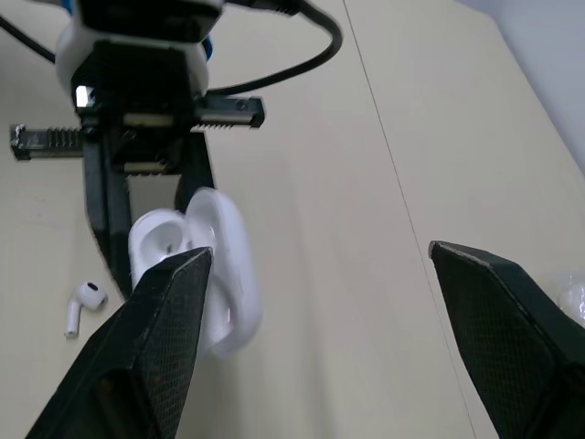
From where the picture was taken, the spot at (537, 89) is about 25.5 inches away.
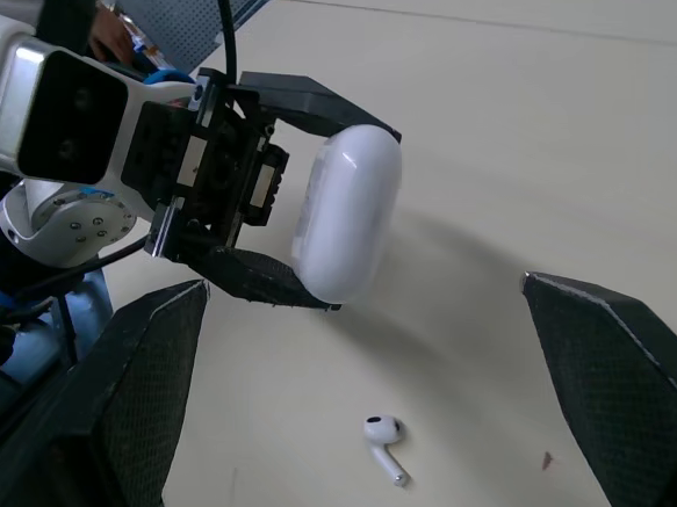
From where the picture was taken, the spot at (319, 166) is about 5.4 inches away.
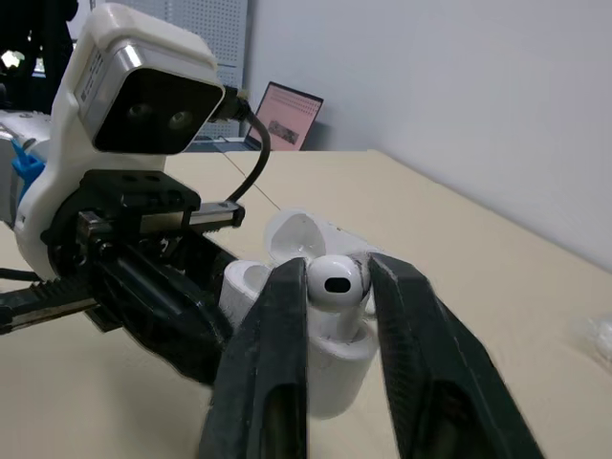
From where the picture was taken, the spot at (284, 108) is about 40.8 inches away.
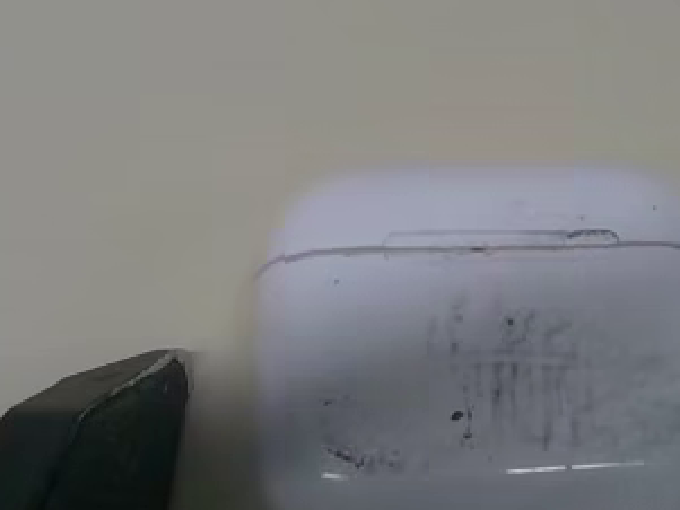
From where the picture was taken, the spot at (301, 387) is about 3.4 inches away.
